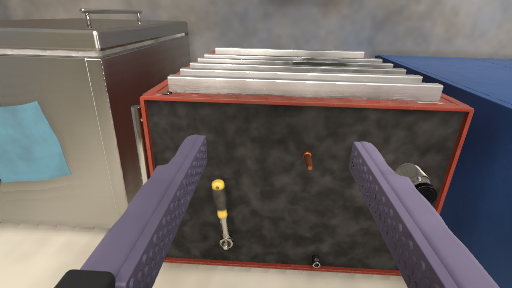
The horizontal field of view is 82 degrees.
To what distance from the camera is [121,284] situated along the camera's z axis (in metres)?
0.07

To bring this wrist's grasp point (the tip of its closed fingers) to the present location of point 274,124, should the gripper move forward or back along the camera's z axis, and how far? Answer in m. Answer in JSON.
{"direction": "forward", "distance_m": 0.467}

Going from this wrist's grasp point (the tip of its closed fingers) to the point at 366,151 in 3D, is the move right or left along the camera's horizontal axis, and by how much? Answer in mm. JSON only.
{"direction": "right", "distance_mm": 44}

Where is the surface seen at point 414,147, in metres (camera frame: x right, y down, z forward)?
(0.342, 0.008, 0.639)

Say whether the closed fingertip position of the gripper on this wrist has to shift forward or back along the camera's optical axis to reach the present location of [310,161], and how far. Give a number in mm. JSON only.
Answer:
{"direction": "forward", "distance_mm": 449}

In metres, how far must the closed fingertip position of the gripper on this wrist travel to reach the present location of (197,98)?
0.47

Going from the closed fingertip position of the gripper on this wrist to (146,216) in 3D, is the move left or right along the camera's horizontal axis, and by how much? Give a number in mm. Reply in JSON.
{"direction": "left", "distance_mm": 49}

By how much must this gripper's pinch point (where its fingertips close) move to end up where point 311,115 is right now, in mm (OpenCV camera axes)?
(104, -64, 454)

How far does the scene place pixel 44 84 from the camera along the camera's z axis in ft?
2.43

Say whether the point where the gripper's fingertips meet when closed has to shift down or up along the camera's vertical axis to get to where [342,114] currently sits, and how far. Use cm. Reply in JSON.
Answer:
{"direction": "up", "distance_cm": 6.6}

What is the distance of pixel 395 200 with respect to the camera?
0.11 meters

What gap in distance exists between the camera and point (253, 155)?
667 millimetres

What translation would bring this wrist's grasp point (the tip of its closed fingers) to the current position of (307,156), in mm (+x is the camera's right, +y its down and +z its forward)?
(98, 22, 468)

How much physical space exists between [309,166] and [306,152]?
5.5 centimetres

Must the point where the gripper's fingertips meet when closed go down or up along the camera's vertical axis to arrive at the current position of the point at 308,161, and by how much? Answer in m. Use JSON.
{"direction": "down", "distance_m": 0.032}

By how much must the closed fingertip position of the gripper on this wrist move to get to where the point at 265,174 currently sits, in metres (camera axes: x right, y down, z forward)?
(0.009, 0.066, 0.518)

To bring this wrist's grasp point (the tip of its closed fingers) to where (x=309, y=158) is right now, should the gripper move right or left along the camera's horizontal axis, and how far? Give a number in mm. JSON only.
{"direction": "right", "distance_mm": 101}

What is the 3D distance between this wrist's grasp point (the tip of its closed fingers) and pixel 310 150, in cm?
49.9
